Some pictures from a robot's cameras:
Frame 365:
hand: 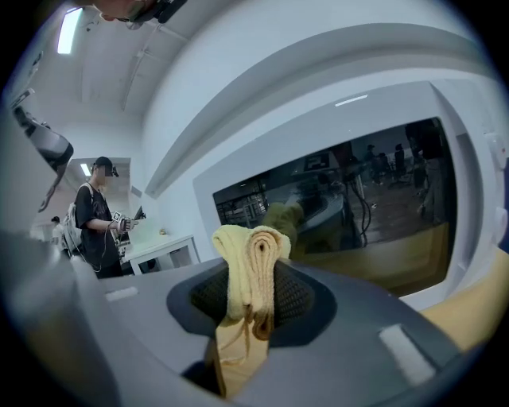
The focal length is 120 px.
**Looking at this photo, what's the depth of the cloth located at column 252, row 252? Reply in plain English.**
Maybe 7.9 cm.

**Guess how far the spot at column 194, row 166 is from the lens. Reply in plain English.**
Close to 89.7 cm.

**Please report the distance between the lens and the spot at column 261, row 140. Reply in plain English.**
About 11.3 cm from the camera.

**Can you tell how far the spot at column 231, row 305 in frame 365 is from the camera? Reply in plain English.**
The depth is 7.7 cm.

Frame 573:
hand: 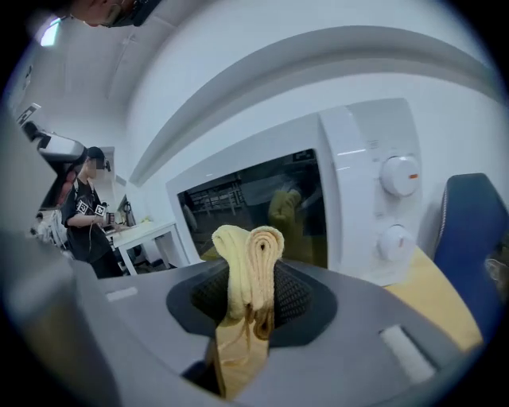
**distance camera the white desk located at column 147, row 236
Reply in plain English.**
Looks like 81.0 cm.

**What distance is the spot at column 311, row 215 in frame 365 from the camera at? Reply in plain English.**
About 10.5 cm.

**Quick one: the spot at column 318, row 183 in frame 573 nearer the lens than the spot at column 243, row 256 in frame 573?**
no

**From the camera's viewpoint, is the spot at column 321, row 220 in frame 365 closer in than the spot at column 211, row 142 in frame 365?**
yes

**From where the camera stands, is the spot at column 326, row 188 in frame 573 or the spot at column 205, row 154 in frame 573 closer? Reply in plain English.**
The spot at column 326, row 188 in frame 573 is closest.

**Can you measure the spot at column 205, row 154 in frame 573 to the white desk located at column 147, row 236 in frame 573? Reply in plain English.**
I get 86.6 cm.

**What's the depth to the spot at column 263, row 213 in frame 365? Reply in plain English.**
Its depth is about 12.8 cm.

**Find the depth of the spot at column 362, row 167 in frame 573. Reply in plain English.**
It's 8.4 cm away.

